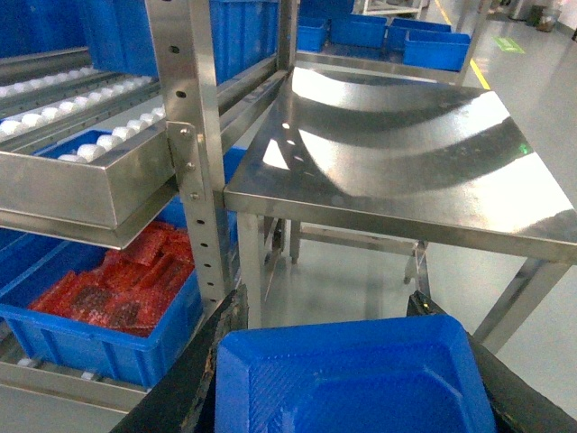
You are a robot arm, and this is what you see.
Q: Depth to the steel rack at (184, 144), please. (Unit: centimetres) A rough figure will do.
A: 46 centimetres
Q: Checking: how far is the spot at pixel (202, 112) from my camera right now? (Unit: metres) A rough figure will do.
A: 0.43 metres
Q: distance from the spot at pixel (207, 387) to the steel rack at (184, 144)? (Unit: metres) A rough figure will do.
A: 0.44 metres
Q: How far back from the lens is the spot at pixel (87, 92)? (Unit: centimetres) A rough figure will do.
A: 81 centimetres
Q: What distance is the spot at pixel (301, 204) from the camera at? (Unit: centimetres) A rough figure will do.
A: 55 centimetres
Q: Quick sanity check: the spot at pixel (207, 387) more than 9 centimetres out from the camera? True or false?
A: false
